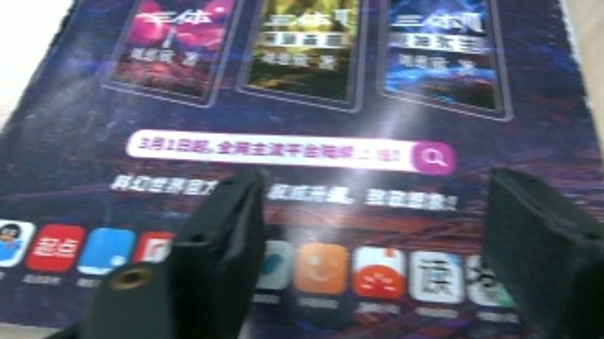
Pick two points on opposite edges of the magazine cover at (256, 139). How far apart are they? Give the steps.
True size: about 19.2 cm
Opposite edges: (8, 123), (602, 163)
Apparent size = sqrt((602 - 8)^2 + (163 - 123)^2) = 595 px
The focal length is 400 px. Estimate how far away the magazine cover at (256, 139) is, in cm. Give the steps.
Distance from the camera = focal length * true size / apparent size = 400 * 19.2 / 595 = 12.9 cm
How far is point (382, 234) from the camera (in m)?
0.111
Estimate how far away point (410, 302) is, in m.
0.104
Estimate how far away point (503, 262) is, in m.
0.084
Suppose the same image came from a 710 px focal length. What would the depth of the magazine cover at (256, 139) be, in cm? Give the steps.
Distance from the camera = focal length * true size / apparent size = 710 * 19.2 / 595 = 22.9 cm
